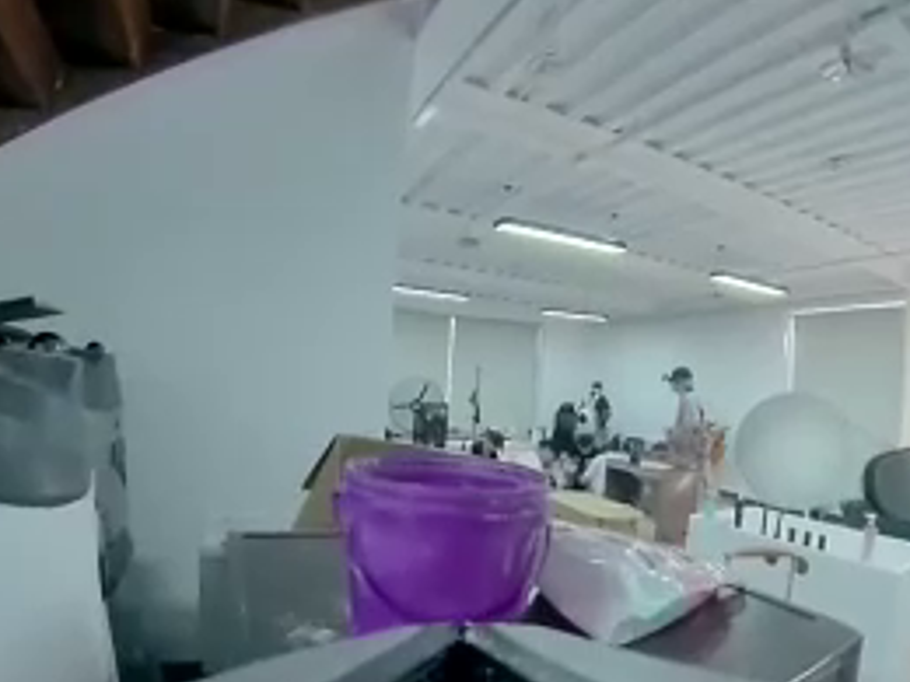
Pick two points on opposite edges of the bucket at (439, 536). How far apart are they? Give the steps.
True size ≈ 14.2 cm
Opposite edges: (347, 547), (546, 529)
Size in the image = √((546 − 347)² + (547 − 529)²) = 200 px
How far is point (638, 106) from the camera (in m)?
2.48
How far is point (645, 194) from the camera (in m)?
3.44
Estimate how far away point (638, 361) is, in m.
5.37
